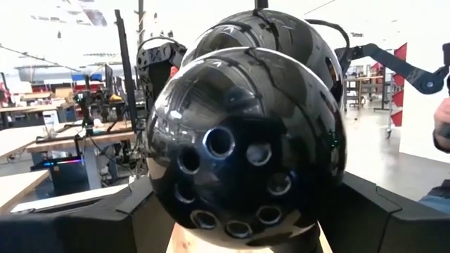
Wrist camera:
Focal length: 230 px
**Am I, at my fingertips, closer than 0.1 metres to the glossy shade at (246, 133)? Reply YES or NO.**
YES.

